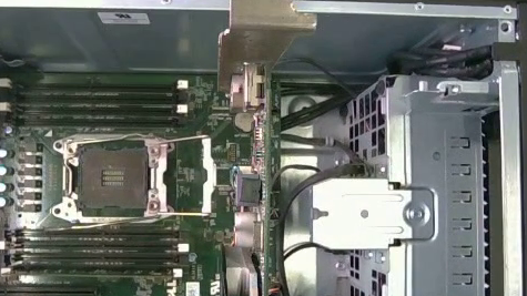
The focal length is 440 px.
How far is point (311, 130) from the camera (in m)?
0.401
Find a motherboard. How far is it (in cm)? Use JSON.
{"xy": [84, 201], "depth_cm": 37.0}
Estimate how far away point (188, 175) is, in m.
0.375
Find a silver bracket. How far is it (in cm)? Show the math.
Location: (363, 214)
Opposite edges: (314, 213), (433, 213)
Span in pixels = 433 - 314 = 119 px
Physical span ≈ 8.3 cm
Distance = focal length * physical span / span in pixels = 440 * 8.3 / 119 = 30.7 cm
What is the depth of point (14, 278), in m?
0.366
